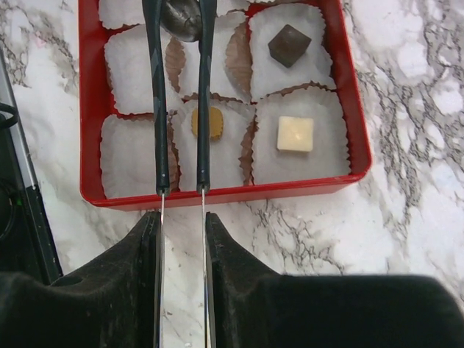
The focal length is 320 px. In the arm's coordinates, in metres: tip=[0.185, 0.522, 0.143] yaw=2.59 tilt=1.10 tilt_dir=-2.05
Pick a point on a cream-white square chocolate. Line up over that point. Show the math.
Cream-white square chocolate: at (295, 128)
Spot straight below the gripper: (210, 232)
Error right in the image ≈ 0.072 m
Error up in the image ≈ 0.080 m
Image right, in the arm's axes = (cos(yaw), sin(yaw)) = (cos(2.59), sin(2.59)) = (-0.852, 0.524)
Image up, in the arm's axes = (-sin(yaw), cos(yaw)) = (-0.524, -0.852)
Move = error right · image right + error up · image up = 0.072 · (-0.852, 0.524) + 0.080 · (-0.524, -0.852) = (-0.103, -0.030) m
Target = tip + move = (0.185, 0.522) + (-0.103, -0.030) = (0.082, 0.492) m
Distance to move = √((-0.103)² + (-0.030)²) = 0.107 m
Lined up already (within 0.02 m)? 0.107 ≥ 0.02, so no
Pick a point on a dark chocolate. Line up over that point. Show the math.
Dark chocolate: at (290, 43)
Spot straight below the gripper: (210, 232)
Error right in the image ≈ 0.072 m
Error up in the image ≈ 0.152 m
Image right, in the arm's axes = (cos(yaw), sin(yaw)) = (cos(2.59), sin(2.59)) = (-0.852, 0.524)
Image up, in the arm's axes = (-sin(yaw), cos(yaw)) = (-0.524, -0.852)
Move = error right · image right + error up · image up = 0.072 · (-0.852, 0.524) + 0.152 · (-0.524, -0.852) = (-0.141, -0.092) m
Target = tip + move = (0.185, 0.522) + (-0.141, -0.092) = (0.044, 0.430) m
Distance to move = √((-0.141)² + (-0.092)²) = 0.168 m
Lined up already (within 0.02 m)? 0.168 ≥ 0.02, so no
